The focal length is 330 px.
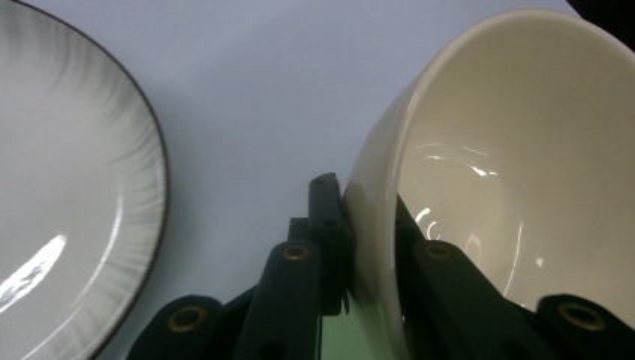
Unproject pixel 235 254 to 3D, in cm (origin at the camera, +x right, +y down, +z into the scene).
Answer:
(-4.2, 3.8, 16.8)

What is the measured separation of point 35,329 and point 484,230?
0.19 metres

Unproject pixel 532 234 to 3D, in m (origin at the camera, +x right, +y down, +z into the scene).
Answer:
(0.088, 0.022, 0.132)

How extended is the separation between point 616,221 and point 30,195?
0.23 m

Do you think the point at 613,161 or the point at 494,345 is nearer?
the point at 494,345

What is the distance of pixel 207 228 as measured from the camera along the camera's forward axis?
0.17 metres

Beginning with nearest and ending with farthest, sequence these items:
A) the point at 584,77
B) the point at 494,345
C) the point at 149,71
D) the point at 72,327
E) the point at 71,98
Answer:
the point at 494,345
the point at 584,77
the point at 72,327
the point at 71,98
the point at 149,71

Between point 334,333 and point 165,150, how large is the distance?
12.2 centimetres

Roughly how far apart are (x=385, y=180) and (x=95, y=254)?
0.447 ft

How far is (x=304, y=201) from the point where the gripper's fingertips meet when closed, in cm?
7.6

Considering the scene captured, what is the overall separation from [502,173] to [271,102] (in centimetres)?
13.0

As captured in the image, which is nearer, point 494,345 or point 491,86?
point 494,345

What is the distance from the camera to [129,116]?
0.15m

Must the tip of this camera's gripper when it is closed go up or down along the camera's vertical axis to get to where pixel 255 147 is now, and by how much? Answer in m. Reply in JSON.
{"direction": "up", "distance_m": 0.026}

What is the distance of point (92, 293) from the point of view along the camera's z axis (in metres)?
0.13

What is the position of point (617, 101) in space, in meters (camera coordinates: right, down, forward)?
(0.088, -0.023, 0.095)

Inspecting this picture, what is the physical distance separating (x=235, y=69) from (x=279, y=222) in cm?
9.5

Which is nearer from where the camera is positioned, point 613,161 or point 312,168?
point 613,161

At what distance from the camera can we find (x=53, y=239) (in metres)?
0.14

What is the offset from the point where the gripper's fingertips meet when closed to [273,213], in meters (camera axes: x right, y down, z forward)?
(-0.034, 0.011, 0.066)

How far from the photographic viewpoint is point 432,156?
5.48 inches

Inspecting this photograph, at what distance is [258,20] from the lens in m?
0.21

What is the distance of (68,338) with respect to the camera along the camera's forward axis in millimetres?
125

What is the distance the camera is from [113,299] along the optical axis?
0.13 m

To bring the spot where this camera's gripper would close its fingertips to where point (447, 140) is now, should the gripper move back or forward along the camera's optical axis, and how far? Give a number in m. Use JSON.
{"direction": "forward", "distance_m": 0.020}

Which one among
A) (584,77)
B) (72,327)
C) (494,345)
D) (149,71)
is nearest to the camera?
(494,345)

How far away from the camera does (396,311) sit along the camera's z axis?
0.07 meters
